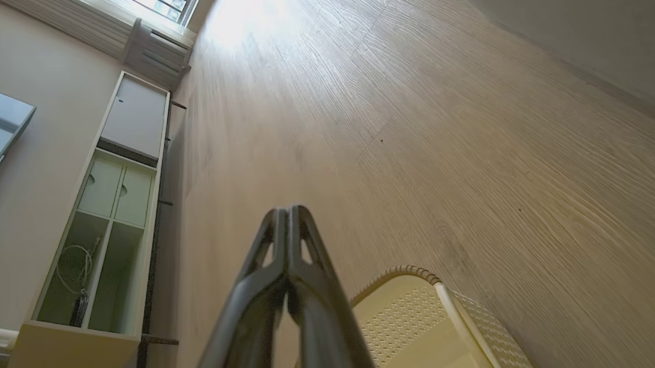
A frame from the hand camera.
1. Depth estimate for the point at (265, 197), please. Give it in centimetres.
Close to 114.6 cm.
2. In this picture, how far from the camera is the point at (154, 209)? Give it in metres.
Maybe 1.685 m.
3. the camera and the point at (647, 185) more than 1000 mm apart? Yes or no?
No
